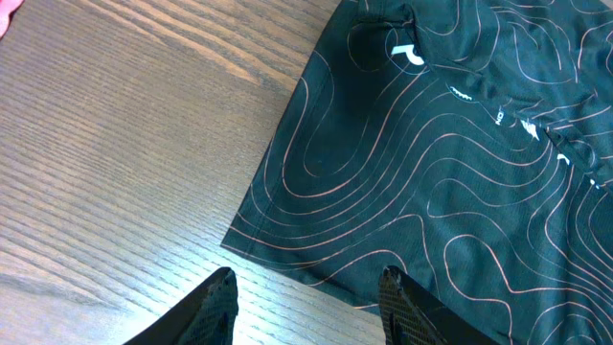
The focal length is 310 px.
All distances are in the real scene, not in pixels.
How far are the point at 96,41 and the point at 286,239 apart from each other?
7.87 inches

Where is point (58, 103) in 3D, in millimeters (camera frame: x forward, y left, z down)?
(218, 177, -49)

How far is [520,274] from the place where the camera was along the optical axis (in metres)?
0.236

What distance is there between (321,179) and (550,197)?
184mm

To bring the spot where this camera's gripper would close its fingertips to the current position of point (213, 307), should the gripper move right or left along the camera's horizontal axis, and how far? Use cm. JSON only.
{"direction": "left", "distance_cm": 2.2}

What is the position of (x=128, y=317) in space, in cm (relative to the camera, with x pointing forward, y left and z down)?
(20.7, 12.1, 9.7)

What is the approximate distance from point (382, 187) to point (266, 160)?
8.8 cm

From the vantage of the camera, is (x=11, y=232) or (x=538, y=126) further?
(x=538, y=126)

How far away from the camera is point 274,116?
23.1 cm

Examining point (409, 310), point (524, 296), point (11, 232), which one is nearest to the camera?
point (409, 310)

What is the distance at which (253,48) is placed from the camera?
0.772 feet

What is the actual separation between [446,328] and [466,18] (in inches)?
10.61

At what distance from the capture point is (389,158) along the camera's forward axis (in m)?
0.236

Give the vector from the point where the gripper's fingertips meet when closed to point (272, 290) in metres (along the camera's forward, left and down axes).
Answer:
(0.122, 0.024, 0.049)

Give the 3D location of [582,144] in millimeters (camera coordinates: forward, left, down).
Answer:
(252, -224, -24)

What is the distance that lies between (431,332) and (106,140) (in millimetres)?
236

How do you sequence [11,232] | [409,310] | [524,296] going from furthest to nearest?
[524,296]
[11,232]
[409,310]

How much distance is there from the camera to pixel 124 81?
22.4 cm

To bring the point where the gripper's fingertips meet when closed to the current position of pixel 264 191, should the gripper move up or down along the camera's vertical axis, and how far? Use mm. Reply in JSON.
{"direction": "up", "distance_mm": 21}

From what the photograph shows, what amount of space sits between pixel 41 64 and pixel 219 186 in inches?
6.06

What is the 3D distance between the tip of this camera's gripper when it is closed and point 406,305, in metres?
0.034

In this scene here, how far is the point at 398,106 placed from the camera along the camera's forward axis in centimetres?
24.1

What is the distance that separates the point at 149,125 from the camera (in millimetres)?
222

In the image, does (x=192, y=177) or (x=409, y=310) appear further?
(x=192, y=177)

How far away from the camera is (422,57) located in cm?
24.7

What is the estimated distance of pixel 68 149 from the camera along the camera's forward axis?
215 millimetres
